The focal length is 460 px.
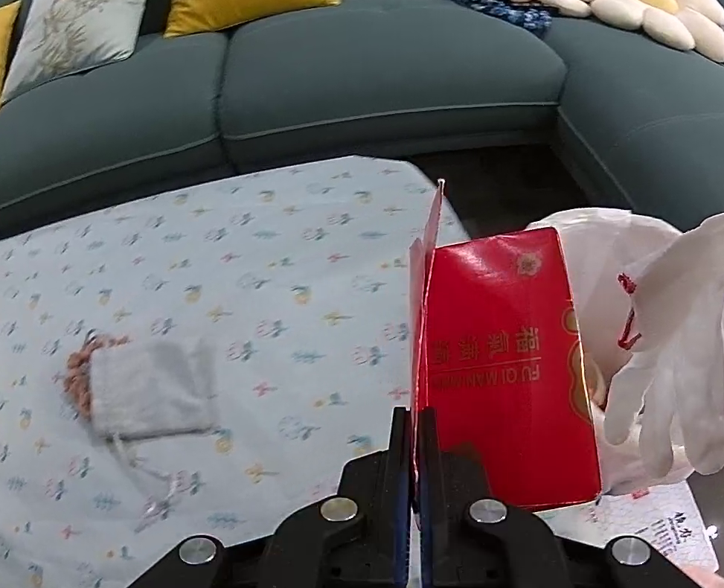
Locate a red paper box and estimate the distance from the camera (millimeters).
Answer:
(507,368), 126 millimeters

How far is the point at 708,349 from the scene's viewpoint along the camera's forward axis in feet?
0.489

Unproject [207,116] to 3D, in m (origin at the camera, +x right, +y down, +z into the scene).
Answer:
(-0.286, -0.320, 0.758)

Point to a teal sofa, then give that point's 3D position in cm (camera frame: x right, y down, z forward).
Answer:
[376, 71], at (1.9, -40.8, 77.1)

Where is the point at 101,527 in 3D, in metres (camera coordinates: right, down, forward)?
(-0.187, 0.159, 0.253)

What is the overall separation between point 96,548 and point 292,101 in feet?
2.397

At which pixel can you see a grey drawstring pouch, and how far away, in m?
[149,391], 0.306 m

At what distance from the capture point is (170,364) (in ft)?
1.045

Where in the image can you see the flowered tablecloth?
(4,413)

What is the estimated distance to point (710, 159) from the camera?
549mm

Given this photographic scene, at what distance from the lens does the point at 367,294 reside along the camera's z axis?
1.212 ft

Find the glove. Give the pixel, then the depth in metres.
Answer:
(689, 353), 0.154 metres

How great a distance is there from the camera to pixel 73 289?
390mm

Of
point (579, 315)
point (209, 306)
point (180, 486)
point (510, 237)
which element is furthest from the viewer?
point (579, 315)

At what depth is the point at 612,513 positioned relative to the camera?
0.445m

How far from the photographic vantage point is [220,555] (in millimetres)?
67

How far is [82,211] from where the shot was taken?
79.4 centimetres

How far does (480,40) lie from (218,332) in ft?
2.620

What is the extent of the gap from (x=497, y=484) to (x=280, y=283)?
0.291m

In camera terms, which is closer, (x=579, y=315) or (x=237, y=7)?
(x=579, y=315)

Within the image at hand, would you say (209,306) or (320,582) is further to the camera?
(209,306)

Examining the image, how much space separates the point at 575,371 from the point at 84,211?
37.02 inches
